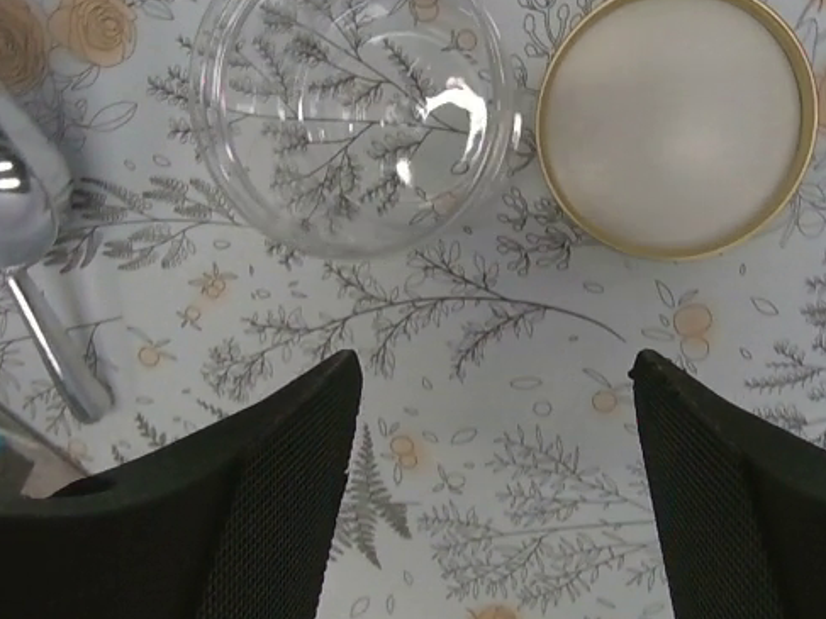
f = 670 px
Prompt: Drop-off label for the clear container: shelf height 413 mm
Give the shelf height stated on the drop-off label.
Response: 413 mm

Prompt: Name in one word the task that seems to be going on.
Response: Manipulation

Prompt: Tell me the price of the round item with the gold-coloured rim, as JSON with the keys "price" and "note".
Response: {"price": null, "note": "The price can't be told from the photo."}

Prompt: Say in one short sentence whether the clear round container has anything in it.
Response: The clear round container looks empty.

Prompt: does the spot at pixel <357, 87> fall within 50 mm of gripper tips
Response: no

